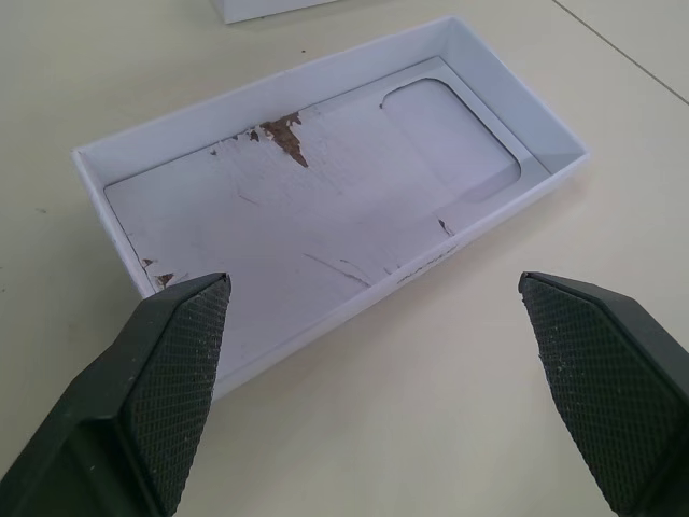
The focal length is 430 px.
1. Is the breadth of the lid at column 322, row 205 smaller than 7.3 centimetres?
Options: No | Yes
No
2. Tell me the distance from the camera to the lid at column 322, row 205.
Options: 32.6 centimetres | 21.0 centimetres | 8.7 centimetres | 13.5 centimetres
21.0 centimetres
